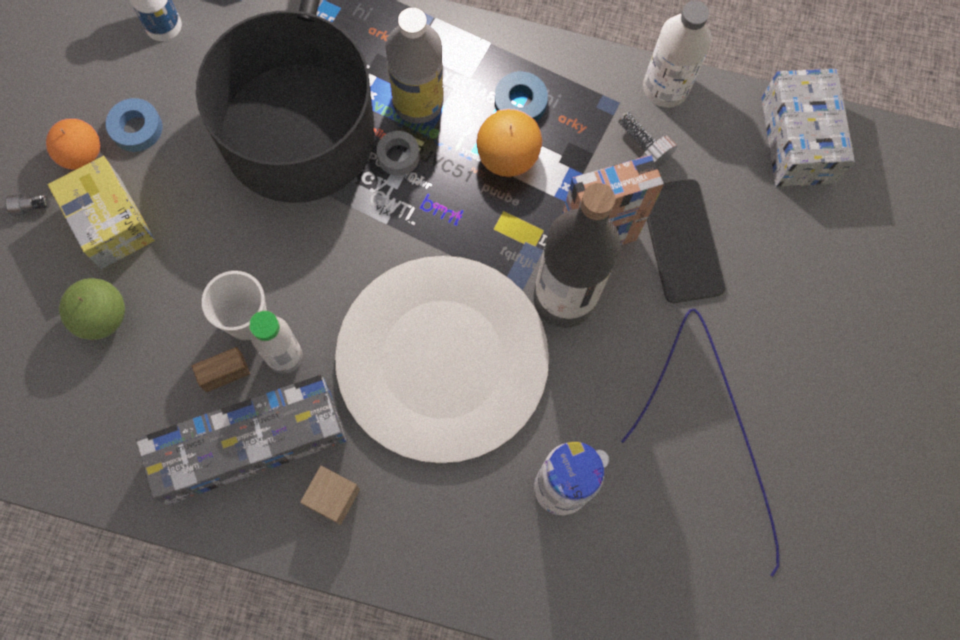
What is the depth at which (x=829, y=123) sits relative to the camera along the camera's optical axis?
1.211 meters

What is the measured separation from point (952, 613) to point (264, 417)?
0.794 meters

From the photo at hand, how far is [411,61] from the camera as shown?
1.143 m

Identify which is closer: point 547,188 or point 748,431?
point 748,431

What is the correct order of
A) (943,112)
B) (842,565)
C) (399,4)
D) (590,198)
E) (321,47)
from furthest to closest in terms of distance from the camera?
(943,112) > (399,4) > (321,47) > (842,565) > (590,198)

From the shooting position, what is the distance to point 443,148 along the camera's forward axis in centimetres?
126.2

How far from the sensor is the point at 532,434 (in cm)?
116.2

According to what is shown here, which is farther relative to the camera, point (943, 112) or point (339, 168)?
point (943, 112)

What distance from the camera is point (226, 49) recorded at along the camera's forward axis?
1.192m

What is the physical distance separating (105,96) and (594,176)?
644mm

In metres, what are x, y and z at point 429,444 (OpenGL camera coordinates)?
(-0.058, -0.142, -1.142)

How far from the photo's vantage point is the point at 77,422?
1.153m

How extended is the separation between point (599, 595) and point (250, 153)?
677 mm

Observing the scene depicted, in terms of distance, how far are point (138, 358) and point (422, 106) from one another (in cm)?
45.5

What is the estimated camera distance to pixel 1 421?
3.775 ft

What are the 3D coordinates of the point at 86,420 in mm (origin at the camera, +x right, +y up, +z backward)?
(-453, -116, -1153)

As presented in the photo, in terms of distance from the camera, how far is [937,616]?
3.657ft
